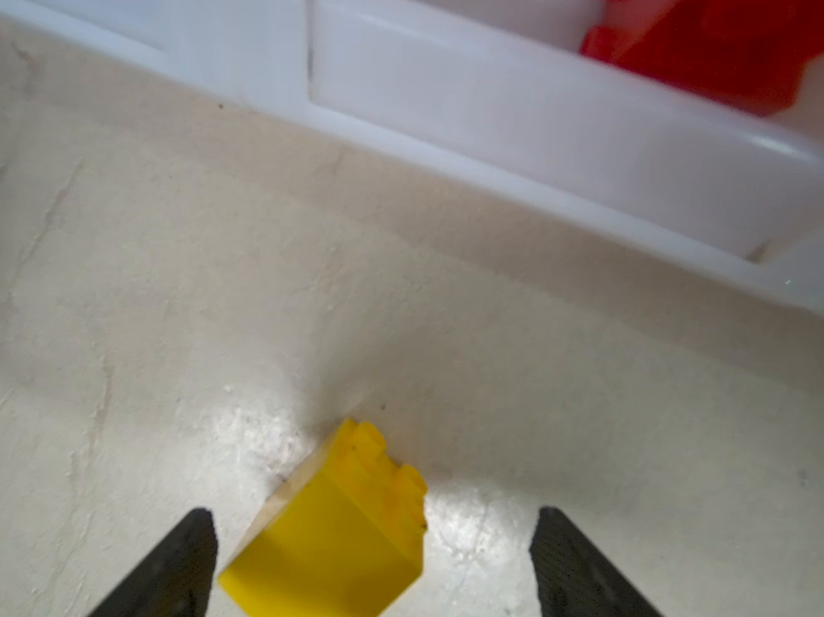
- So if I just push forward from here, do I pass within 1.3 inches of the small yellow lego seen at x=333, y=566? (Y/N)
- Y
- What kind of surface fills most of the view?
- A pale, scuffed flat surface
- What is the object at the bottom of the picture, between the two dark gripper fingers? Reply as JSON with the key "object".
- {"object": "yellow toy building block"}
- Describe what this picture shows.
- A yellow toy brick sits between two dark gripper fingers on a pale, scuffed surface, with a white plastic bin holding something red at the top.
